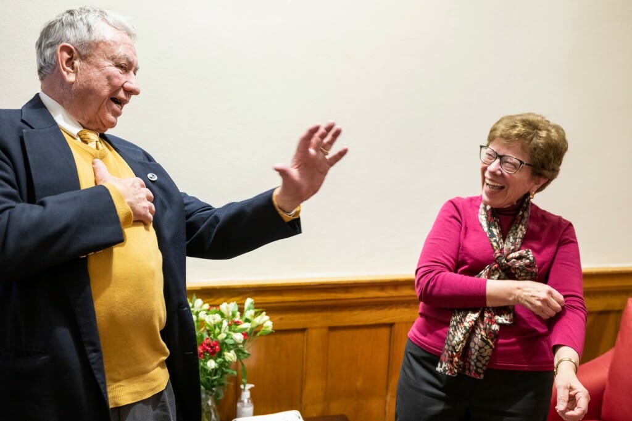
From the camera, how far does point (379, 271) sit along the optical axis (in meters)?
2.86

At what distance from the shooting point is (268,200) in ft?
4.81

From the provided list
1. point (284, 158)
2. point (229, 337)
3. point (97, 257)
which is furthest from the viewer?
point (284, 158)

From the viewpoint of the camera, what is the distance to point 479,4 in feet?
9.41

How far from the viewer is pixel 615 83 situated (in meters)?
3.13

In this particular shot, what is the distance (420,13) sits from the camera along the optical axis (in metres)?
2.79

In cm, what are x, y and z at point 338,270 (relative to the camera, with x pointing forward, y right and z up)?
(279, 10, -27)

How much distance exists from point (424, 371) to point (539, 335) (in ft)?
1.21

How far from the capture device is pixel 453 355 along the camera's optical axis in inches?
72.1

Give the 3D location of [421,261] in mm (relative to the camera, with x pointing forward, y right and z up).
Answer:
(1975, 337, -163)

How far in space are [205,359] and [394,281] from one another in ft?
3.36

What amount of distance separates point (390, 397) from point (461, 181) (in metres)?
1.08

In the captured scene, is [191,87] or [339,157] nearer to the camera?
[339,157]

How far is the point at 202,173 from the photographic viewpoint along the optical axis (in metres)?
2.55

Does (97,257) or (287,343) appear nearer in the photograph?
(97,257)

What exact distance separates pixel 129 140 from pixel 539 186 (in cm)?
153

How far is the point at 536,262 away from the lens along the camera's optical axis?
75.0 inches

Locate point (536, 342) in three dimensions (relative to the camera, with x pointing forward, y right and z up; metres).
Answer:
(1.88, 0.67, -0.40)

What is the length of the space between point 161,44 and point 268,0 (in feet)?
1.58

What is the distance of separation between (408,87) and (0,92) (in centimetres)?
167

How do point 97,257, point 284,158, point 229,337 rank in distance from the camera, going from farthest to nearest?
point 284,158, point 229,337, point 97,257

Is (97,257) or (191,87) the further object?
(191,87)

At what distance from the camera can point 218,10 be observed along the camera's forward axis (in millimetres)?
2488
